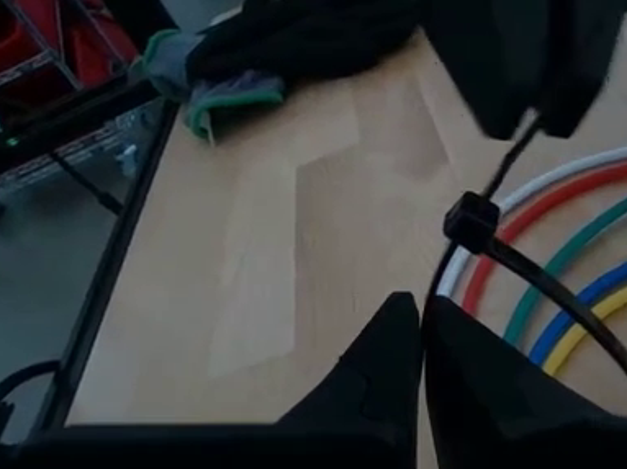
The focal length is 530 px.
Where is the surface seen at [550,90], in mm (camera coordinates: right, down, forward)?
(39, -24, 84)

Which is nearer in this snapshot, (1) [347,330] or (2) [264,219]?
(1) [347,330]

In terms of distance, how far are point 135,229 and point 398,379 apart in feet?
1.063

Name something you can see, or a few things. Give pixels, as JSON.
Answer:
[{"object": "ziptie", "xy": [555, 299]}]

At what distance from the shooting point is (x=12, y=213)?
8.986 ft

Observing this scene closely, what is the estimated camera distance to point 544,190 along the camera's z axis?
0.222m

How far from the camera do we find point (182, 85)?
456 mm

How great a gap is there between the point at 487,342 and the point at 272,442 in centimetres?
5.2

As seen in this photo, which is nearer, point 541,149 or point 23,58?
point 541,149

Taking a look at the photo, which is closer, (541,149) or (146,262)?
(541,149)

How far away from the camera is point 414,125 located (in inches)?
11.99

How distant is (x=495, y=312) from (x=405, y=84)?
0.198 metres

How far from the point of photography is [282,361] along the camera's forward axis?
8.83 inches

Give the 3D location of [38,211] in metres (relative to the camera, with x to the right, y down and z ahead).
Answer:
(-1.270, -0.108, 2.589)

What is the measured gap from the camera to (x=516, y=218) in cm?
21.8

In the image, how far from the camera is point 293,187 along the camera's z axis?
0.316 m

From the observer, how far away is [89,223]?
224.0 centimetres

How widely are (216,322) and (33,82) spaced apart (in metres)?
2.131
